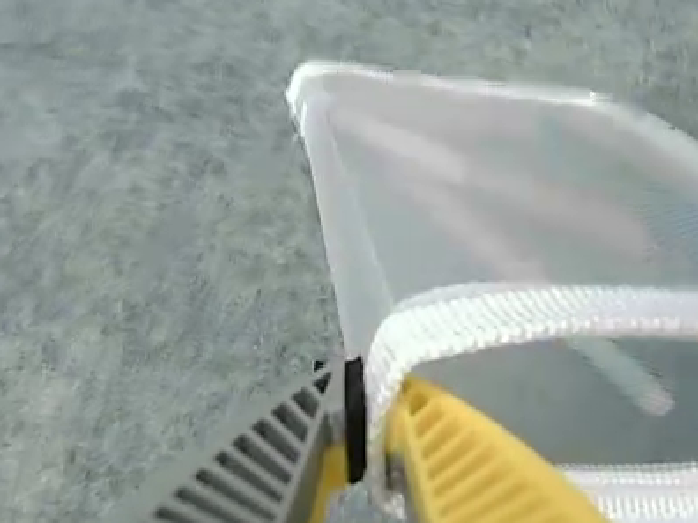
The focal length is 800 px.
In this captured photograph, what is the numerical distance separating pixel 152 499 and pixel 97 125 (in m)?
0.223

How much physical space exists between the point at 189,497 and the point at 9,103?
235 millimetres

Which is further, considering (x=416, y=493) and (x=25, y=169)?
(x=25, y=169)

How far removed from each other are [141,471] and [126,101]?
0.133m

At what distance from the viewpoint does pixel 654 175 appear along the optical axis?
305 mm

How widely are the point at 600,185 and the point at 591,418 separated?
8.7 centimetres

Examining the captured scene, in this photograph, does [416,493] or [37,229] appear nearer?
[416,493]

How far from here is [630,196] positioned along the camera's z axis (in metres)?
0.296

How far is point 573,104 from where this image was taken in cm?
31.2

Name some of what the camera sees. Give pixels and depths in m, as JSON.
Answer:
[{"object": "white zipper", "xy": [598, 312], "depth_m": 0.131}]

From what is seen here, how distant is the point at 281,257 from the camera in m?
0.299

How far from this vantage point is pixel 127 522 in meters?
0.094

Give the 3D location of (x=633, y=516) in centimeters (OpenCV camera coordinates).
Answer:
(4.8, 4.3, 13.4)

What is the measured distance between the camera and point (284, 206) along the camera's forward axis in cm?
30.1

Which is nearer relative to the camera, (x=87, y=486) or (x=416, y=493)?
(x=416, y=493)

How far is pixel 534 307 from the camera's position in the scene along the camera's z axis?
0.429 feet

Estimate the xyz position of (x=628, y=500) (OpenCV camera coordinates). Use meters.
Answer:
(0.048, 0.041, 0.135)

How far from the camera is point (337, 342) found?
0.297m
